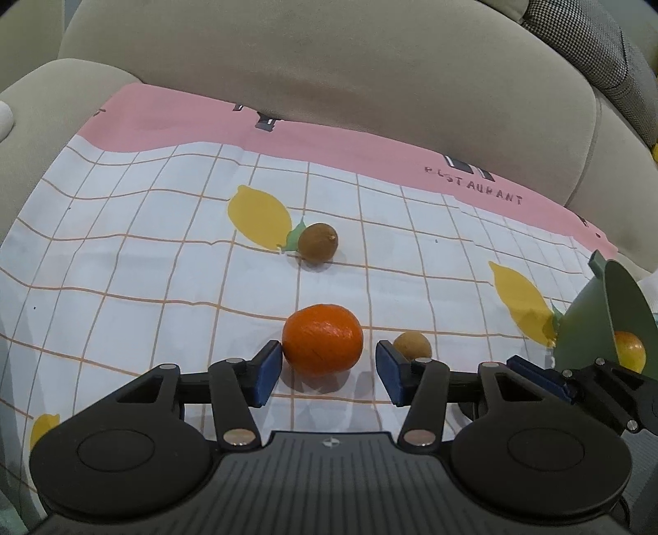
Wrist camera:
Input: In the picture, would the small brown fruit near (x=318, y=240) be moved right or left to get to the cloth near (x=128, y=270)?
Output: Left.
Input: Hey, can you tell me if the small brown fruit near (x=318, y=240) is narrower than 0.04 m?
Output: Yes.
